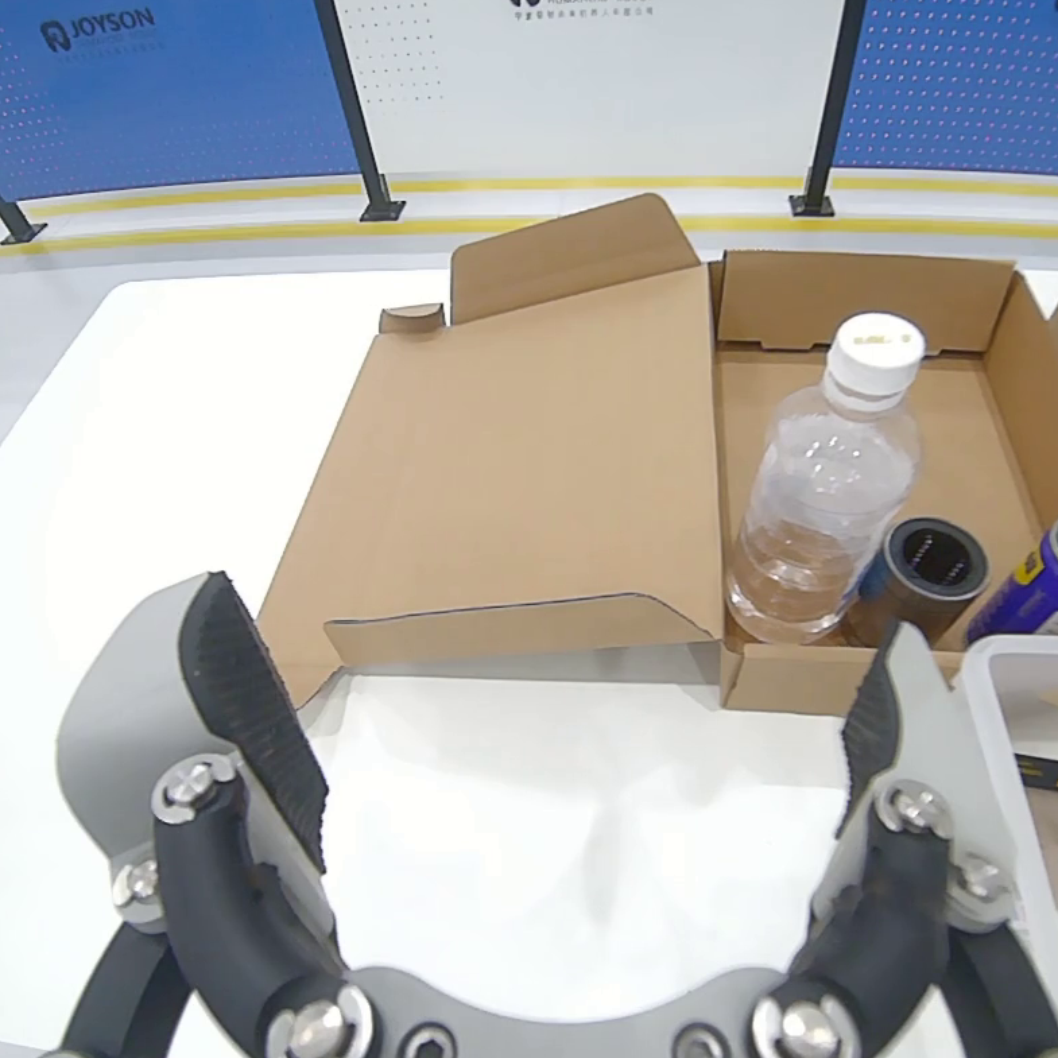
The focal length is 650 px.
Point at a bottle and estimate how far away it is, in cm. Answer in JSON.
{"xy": [837, 475], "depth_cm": 25.8}
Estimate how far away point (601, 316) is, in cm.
45.6
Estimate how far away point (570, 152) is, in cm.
207.4
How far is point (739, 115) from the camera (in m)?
1.939
